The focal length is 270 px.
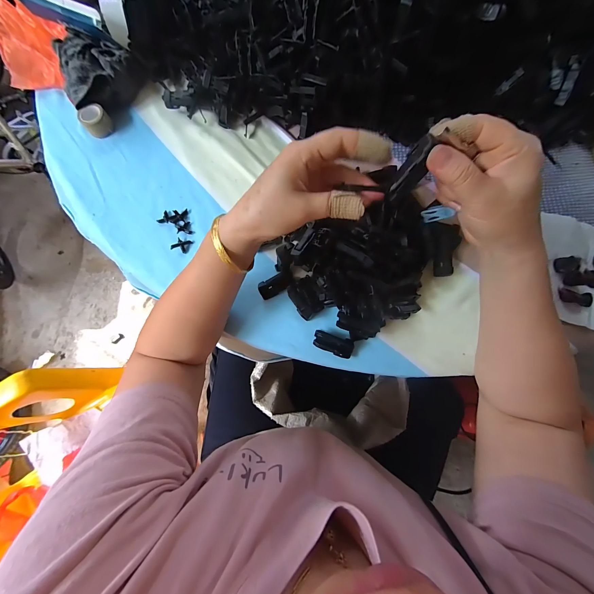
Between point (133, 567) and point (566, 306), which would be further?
point (566, 306)

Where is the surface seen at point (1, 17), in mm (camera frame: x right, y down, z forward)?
(-436, -412, 399)

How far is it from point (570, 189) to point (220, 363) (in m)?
0.688

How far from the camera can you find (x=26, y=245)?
1344 mm

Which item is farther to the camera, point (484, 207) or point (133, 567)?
point (484, 207)

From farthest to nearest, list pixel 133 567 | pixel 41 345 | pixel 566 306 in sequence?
pixel 41 345
pixel 566 306
pixel 133 567

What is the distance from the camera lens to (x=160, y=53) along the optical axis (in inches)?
15.29

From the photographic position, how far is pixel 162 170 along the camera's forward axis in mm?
386

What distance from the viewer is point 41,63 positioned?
1.407 feet

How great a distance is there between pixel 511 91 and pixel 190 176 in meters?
0.444

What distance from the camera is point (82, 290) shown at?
4.222 ft

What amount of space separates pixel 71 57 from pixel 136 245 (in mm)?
288

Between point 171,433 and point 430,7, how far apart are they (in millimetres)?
484

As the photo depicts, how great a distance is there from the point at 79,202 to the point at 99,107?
0.140 metres

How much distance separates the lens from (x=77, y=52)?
381mm

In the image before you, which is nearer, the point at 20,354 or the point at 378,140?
the point at 378,140

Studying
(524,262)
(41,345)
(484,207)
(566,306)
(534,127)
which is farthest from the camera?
(41,345)

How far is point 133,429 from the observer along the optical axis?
219 mm

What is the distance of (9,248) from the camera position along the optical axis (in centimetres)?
133.8

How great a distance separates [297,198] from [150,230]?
0.258m

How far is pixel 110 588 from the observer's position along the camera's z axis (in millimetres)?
137

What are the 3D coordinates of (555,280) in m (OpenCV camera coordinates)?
(0.319, -0.020, 0.334)

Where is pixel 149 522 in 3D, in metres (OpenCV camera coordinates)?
(-0.092, 0.141, 0.168)
